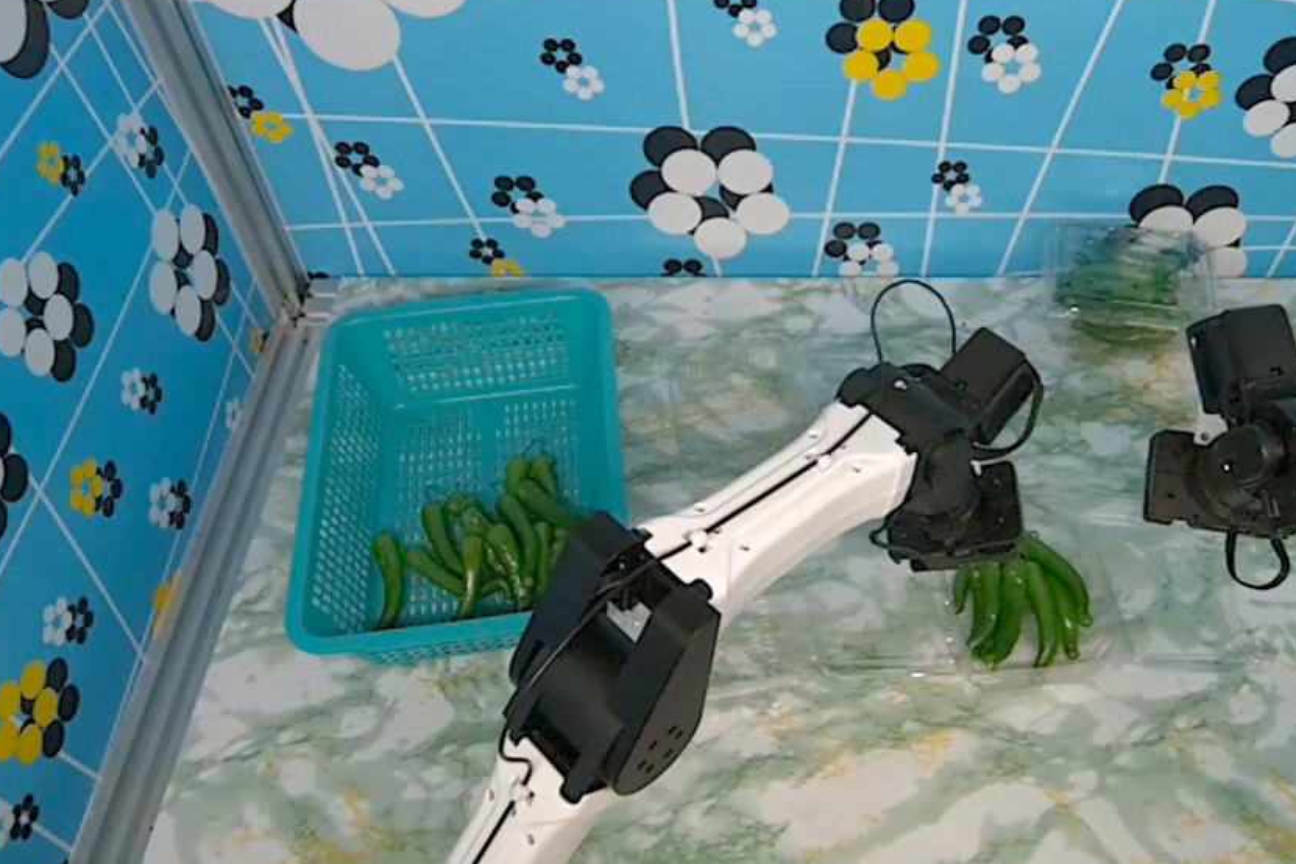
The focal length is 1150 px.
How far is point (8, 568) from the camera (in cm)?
82.4
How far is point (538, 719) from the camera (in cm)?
61.4
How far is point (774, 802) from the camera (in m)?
0.89
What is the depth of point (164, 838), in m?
0.87
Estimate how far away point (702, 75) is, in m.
1.07
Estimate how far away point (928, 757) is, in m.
0.90
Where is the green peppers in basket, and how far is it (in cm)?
(496, 546), 96.9 cm
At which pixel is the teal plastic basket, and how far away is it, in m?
(449, 434), 1.112 m
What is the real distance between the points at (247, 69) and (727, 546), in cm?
75.2
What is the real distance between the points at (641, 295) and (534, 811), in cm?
69.3
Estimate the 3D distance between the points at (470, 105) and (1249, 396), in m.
0.75
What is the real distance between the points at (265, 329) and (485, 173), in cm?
30.8
